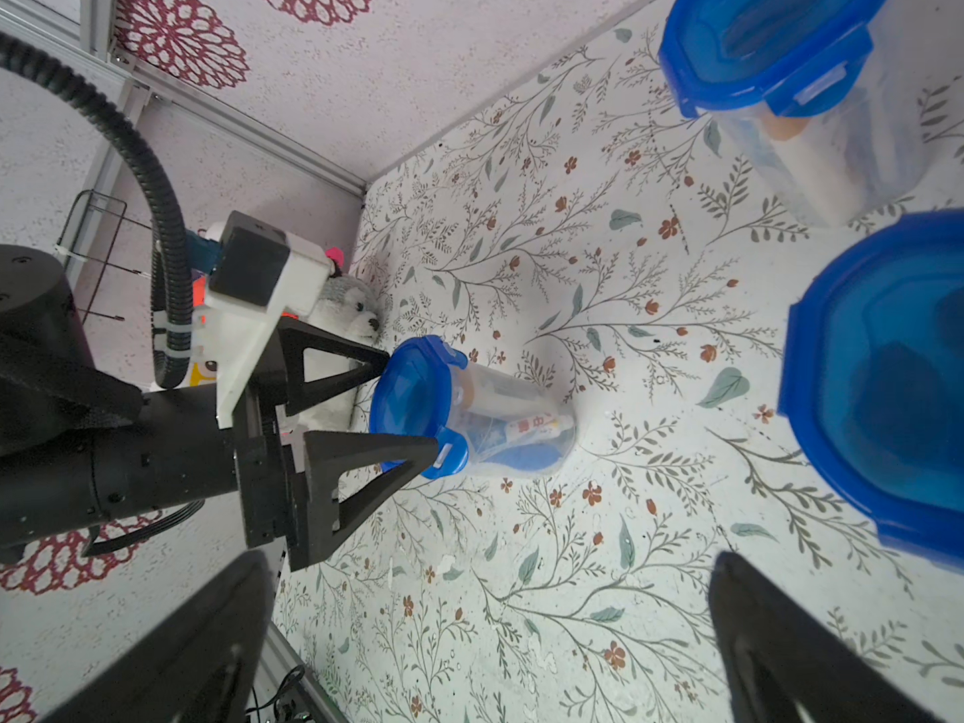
To aim the arm at the lid located at x=958, y=401, jog it thirteen centimetres right and two centimetres up.
Along the gripper's pointing direction, the lid located at x=958, y=401 lies ahead of the fingertips by four centimetres.
